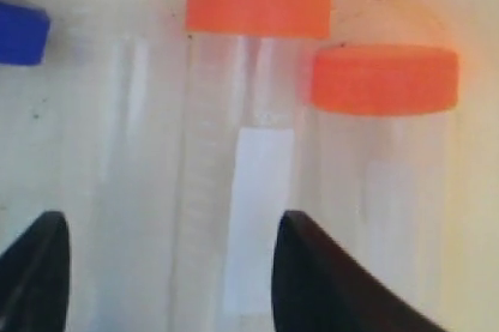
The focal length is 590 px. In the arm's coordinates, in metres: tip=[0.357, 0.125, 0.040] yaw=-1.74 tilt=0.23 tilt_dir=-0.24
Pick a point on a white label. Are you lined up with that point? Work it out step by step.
White label: at (253, 215)
Where the gripper would land: (171, 194)
Error right in the image: about 0.022 m
Error up in the image: about -0.005 m
Image right, in the arm's axes = (cos(yaw), sin(yaw)) = (cos(-1.74), sin(-1.74)) = (-0.168, -0.986)
Image up, in the arm's axes = (-sin(yaw), cos(yaw)) = (0.986, -0.168)
Move = error right * image right + error up * image up = 0.022 * (-0.168, -0.986) + (-0.005) * (0.986, -0.168) = (-0.009, -0.021) m
Target = tip + move = (0.357, 0.125) + (-0.009, -0.021) = (0.348, 0.104) m
Length of the move = sqrt((-0.009)^2 + (-0.021)^2) = 0.023 m
Lined up (within 0.02 m)? 0.023 >= 0.02, so no
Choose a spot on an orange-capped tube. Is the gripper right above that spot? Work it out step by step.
Orange-capped tube: at (229, 254)
Where the gripper would land: (171, 194)
Error right in the image: about 0.016 m
Error up in the image: about -0.017 m
Image right, in the arm's axes = (cos(yaw), sin(yaw)) = (cos(-1.74), sin(-1.74)) = (-0.168, -0.986)
Image up, in the arm's axes = (-sin(yaw), cos(yaw)) = (0.986, -0.168)
Move = error right * image right + error up * image up = 0.016 * (-0.168, -0.986) + (-0.017) * (0.986, -0.168) = (-0.019, -0.013) m
Target = tip + move = (0.357, 0.125) + (-0.019, -0.013) = (0.338, 0.112) m
Length of the move = sqrt((-0.019)^2 + (-0.013)^2) = 0.023 m
Lined up (within 0.02 m)? 0.023 >= 0.02, so no
